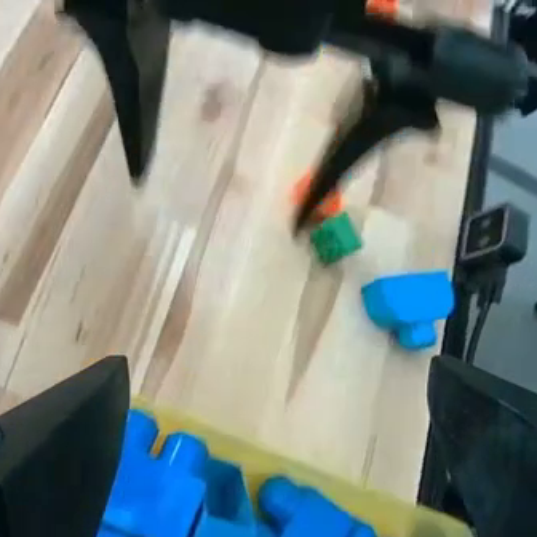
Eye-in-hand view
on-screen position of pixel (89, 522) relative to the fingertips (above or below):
below
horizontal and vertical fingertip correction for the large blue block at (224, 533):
1.7cm left, then 16.6cm down
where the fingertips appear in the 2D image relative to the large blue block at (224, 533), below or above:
above
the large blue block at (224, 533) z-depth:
28.4cm
